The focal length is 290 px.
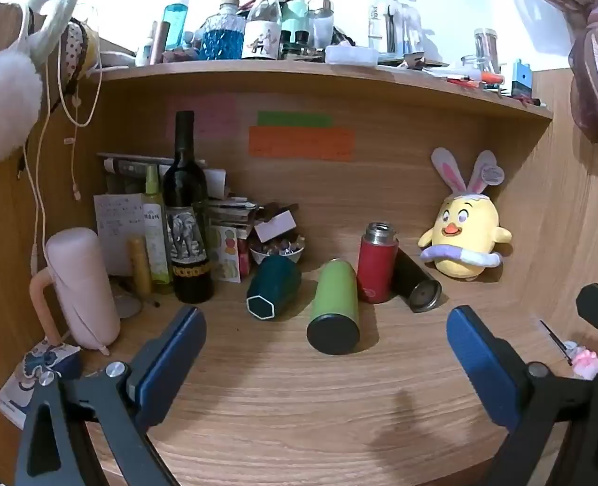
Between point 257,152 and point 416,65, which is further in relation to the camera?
point 257,152

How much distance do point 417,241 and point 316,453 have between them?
0.537 metres

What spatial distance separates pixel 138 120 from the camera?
0.500 m

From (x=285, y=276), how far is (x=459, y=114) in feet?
1.672

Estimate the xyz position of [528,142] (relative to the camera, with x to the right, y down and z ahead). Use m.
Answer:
(0.435, -0.187, 0.395)

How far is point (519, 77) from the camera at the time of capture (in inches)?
13.62

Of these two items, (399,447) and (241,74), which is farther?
(241,74)

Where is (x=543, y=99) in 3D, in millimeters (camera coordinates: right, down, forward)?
(438, -256, 329)

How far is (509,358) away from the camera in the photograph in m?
0.063

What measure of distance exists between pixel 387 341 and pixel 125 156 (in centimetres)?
50.1

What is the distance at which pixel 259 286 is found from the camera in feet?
1.342

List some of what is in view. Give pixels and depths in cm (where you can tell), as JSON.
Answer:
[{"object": "black flask", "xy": [416, 281], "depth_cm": 42.4}, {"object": "cluttered shelf", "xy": [326, 73], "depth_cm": 30.9}, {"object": "small bowl", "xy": [278, 251]}, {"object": "yellow plush chick", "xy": [465, 235], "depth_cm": 48.3}, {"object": "green tumbler", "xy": [335, 306], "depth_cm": 35.0}, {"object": "pink case", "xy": [82, 289], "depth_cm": 27.3}]

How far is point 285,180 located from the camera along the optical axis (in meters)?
0.574

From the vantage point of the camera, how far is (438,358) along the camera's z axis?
33.3 cm

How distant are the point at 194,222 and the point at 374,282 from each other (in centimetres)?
29.3

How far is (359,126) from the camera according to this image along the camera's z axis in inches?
21.09

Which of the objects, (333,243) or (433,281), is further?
(333,243)

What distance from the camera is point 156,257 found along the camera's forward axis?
0.440 metres
